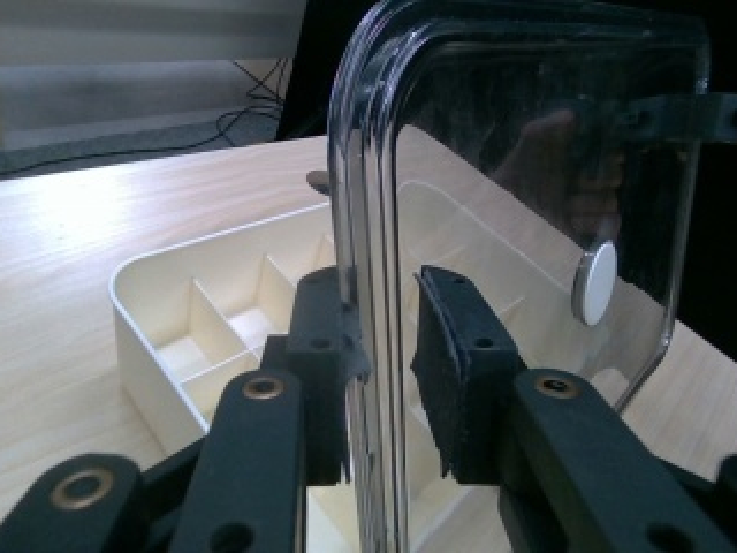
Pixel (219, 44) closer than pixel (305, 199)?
no

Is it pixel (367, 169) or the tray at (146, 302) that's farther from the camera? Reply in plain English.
It's the tray at (146, 302).

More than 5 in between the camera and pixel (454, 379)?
no

